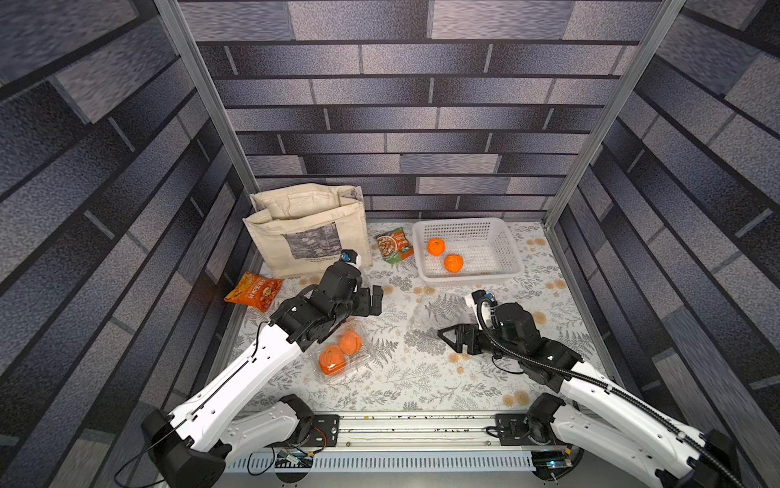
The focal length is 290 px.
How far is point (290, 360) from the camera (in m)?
0.484
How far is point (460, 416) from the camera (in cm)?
79.0
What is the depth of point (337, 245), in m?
0.993
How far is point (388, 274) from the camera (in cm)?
107.1
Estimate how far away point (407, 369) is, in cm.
85.8
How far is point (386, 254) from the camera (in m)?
1.115
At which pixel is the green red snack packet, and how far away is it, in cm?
(394, 247), 113.6 cm
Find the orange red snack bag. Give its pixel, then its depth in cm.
(256, 291), 97.0 cm
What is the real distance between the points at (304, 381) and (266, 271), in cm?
43.0
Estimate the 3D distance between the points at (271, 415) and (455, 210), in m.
0.961
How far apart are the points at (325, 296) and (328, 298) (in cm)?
0.9
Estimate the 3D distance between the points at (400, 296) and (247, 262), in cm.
60.2
